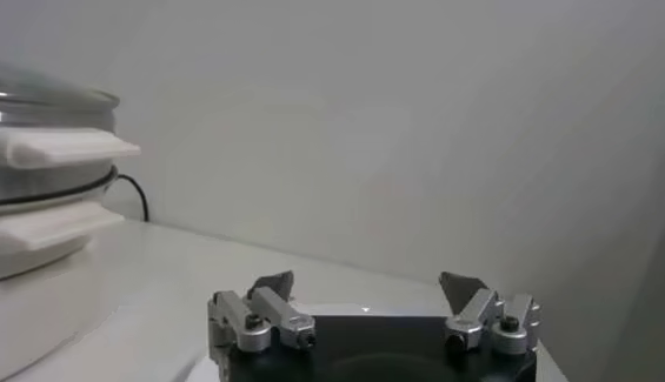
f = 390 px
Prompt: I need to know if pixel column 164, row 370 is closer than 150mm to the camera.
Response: no

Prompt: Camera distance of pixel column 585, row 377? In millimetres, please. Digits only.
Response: 648

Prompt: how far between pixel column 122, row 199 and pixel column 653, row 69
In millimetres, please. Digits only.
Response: 880

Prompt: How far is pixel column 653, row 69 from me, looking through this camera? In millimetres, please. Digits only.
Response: 549

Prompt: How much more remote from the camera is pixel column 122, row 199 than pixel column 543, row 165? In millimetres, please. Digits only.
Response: 98

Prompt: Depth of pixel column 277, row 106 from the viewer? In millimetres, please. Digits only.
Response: 620

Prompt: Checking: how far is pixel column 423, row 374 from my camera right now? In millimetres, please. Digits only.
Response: 129

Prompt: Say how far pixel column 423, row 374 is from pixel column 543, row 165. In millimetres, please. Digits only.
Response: 559

